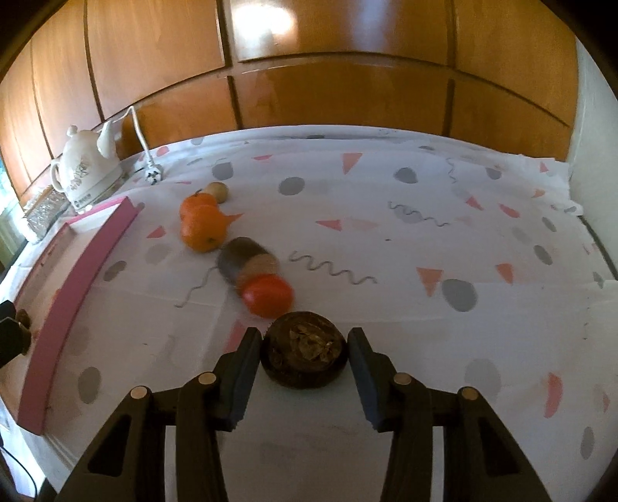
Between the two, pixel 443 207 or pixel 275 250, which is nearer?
pixel 275 250

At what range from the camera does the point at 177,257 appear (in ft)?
0.629

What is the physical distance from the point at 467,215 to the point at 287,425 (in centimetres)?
25.6

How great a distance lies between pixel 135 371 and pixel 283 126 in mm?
407

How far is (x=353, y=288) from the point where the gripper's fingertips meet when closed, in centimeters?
5.1

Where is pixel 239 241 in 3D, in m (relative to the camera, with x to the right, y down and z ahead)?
(-0.043, -0.019, 0.154)

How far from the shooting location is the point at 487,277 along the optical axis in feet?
0.500

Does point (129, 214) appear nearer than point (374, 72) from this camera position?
Yes

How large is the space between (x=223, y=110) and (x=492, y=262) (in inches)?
18.69

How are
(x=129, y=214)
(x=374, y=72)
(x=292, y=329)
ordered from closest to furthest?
(x=292, y=329)
(x=129, y=214)
(x=374, y=72)

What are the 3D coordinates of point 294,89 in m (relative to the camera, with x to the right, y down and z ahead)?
(-0.016, -0.310, 0.323)

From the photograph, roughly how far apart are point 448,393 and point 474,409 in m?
0.015

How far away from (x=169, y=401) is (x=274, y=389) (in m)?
0.062

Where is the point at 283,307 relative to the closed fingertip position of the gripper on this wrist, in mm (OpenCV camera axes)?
(-13, -15, 9)

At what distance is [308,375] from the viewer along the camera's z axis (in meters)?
0.102

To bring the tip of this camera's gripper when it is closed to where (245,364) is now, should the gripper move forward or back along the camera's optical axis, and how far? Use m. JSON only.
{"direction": "back", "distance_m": 0.041}

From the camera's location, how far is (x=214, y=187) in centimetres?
23.8

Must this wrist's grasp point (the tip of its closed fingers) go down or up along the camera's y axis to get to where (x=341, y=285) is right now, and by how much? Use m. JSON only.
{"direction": "up", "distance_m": 0.026}

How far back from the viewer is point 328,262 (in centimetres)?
17.8

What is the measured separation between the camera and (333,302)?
153 mm

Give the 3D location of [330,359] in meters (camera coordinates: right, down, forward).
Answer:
(0.012, 0.041, 0.103)

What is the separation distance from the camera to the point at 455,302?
0.465 feet

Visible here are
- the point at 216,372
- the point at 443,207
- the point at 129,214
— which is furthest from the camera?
the point at 129,214

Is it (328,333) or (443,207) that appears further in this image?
(443,207)

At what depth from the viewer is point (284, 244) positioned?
7.71 inches

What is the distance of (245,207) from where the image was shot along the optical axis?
0.238 metres

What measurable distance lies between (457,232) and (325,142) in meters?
0.246
